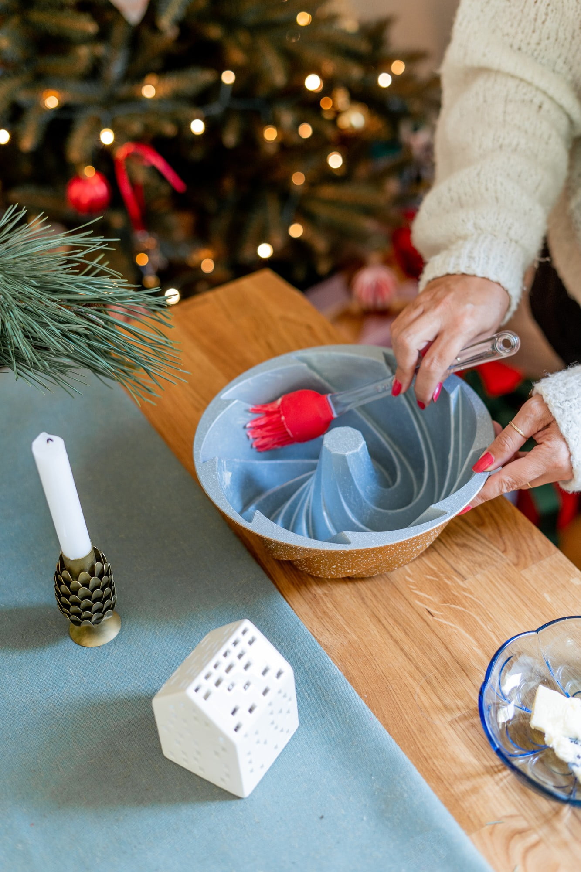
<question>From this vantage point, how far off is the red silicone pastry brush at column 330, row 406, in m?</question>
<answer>0.850</answer>
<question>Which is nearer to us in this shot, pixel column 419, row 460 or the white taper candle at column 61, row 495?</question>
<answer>white taper candle at column 61, row 495</answer>
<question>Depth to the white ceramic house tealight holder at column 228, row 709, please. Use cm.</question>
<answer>66.7</answer>
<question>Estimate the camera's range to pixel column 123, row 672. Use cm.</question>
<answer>76.9</answer>
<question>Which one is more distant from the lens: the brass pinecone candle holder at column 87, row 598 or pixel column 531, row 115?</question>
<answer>pixel column 531, row 115</answer>
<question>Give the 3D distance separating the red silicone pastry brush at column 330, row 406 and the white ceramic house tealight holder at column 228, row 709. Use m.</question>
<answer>0.277</answer>
